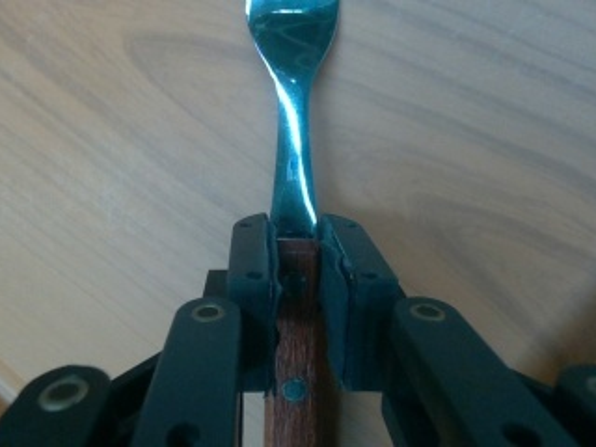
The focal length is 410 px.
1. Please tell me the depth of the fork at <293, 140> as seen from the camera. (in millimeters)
97 mm.
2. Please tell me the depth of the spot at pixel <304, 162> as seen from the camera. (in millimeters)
100 mm.
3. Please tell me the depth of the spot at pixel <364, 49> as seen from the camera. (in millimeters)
110 mm.
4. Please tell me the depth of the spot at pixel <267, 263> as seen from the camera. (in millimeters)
79 mm.
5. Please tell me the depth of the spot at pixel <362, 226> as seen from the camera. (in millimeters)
115 mm.
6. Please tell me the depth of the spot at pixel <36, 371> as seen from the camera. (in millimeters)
146 mm.
